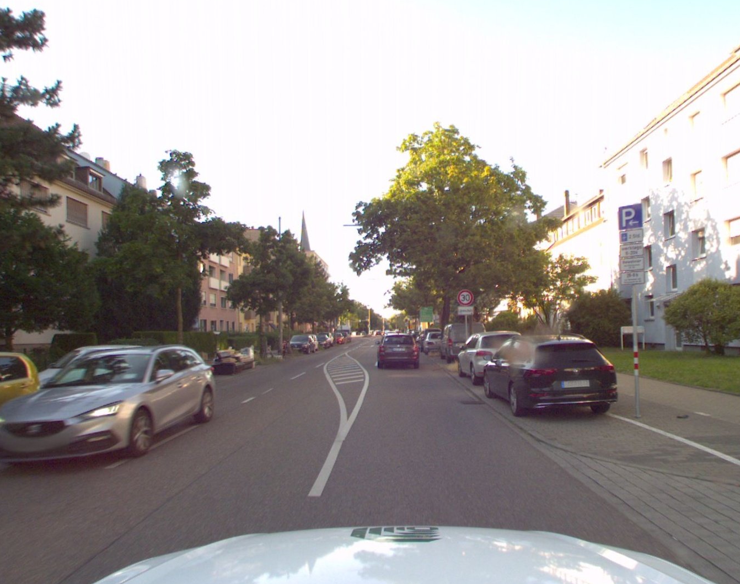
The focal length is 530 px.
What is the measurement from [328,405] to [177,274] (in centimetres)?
794

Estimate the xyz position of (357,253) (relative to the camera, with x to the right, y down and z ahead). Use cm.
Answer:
(-63, -211, 3046)

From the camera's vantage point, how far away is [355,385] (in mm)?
15006

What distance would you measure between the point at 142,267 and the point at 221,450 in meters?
12.0

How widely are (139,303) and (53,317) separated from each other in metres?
9.21

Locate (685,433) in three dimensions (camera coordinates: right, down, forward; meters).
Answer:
(4.45, 1.98, 7.28)

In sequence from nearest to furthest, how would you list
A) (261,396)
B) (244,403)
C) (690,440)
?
(690,440), (244,403), (261,396)

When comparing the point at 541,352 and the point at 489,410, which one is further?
the point at 489,410

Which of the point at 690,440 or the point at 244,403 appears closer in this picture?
the point at 690,440

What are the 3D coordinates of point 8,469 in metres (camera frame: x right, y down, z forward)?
(-4.52, 2.21, 6.75)

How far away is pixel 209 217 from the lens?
721 inches

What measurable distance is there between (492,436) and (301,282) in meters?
31.2

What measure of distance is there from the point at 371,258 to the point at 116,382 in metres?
22.6

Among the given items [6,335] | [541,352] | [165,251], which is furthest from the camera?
[6,335]

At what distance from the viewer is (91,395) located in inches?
286

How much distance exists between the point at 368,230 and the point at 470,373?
48.9 feet

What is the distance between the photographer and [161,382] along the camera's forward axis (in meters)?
8.04

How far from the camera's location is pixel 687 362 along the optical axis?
17.6 m

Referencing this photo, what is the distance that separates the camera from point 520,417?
9308mm

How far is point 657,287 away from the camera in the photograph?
28674 mm

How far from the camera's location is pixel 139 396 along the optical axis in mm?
7444

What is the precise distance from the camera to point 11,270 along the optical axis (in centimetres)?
2009

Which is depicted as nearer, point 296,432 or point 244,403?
point 296,432
